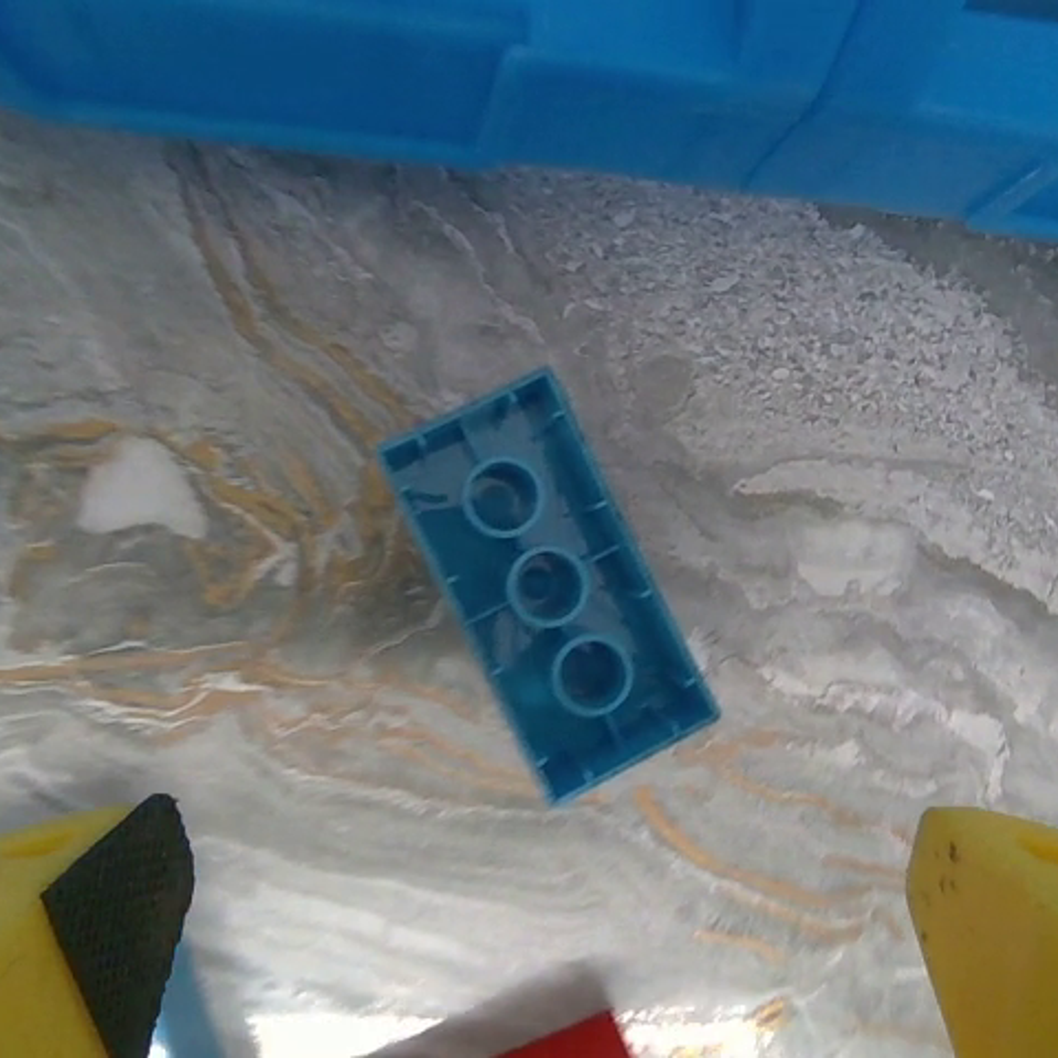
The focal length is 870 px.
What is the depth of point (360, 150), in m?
0.135
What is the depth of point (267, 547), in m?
0.155
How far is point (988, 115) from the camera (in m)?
0.115
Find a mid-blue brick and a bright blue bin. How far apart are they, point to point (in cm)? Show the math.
Mid-blue brick: pixel (534, 560), depth ~ 14.1 cm
Bright blue bin: pixel (1019, 126), depth ~ 11.7 cm
Offset across the image ~ 8.9 cm
Depth offset = 14.1 - 11.7 = 2.4 cm
Distance = sqrt(offset across the image**2 + depth offset**2) = sqrt(8.9**2 + 2.4**2) = 9.2 cm
